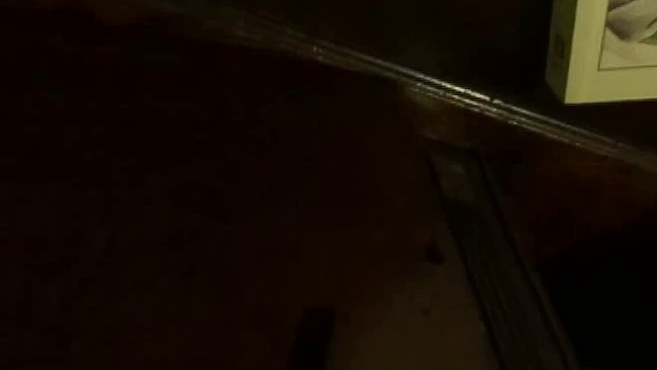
Tell me the distance from the viewpoint to the point at column 547, row 2. Approximately 28.5 cm
Please tell me whether the point at column 400, row 53 or the point at column 343, row 189 is farther from the camera. The point at column 400, row 53
Find the depth of the point at column 458, row 101. Approximately 30.5 cm
